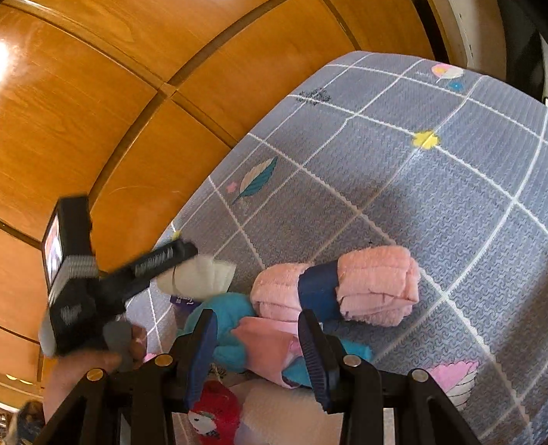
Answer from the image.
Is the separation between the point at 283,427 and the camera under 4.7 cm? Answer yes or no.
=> no
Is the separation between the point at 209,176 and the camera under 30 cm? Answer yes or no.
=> no
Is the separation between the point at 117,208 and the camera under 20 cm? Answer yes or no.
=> no
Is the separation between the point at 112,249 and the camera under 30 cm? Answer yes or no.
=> no
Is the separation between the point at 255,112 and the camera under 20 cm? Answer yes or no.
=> no
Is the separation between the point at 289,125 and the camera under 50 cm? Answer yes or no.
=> yes
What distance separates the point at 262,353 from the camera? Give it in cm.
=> about 13.1 cm
